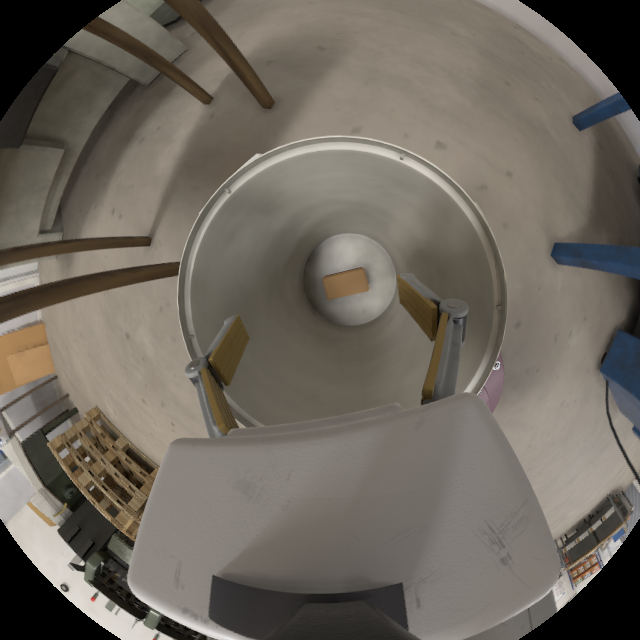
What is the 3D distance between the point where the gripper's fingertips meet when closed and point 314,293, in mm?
386

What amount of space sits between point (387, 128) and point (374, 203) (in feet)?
1.225

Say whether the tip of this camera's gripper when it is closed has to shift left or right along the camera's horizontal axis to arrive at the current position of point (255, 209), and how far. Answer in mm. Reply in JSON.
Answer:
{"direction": "left", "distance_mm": 69}

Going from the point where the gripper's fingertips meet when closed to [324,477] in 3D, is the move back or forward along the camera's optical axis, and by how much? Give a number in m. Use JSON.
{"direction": "back", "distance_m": 0.133}

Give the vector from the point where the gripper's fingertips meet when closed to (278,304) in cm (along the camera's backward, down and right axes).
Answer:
(-24.0, -2.2, -7.6)

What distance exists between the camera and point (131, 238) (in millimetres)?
505

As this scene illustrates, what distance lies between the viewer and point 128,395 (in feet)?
2.828

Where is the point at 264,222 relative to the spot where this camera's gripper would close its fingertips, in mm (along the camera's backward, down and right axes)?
(-86, -115, -68)

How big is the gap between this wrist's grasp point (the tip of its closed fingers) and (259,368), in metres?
0.164

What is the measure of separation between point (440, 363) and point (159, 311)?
2.779 feet

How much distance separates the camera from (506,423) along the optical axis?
1.846ft

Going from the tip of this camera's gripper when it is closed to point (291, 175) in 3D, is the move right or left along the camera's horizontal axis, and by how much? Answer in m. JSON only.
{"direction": "left", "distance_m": 0.027}

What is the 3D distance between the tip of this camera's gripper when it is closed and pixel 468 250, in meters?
0.152

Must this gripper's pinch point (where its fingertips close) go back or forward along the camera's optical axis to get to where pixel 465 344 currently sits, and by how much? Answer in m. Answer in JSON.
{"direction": "forward", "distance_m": 0.034}

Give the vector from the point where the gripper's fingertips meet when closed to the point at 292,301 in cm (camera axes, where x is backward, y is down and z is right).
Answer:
(-30.2, -3.2, -5.7)

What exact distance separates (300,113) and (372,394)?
0.680 m

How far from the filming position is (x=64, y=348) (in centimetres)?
100.5

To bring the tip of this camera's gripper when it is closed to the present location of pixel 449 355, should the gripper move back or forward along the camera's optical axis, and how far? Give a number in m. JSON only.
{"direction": "back", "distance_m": 0.084}

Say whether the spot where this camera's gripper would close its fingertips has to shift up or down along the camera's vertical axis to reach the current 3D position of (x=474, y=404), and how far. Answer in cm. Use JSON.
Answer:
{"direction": "down", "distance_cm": 2.7}

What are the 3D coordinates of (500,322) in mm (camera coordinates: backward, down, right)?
(-157, 2, 160)
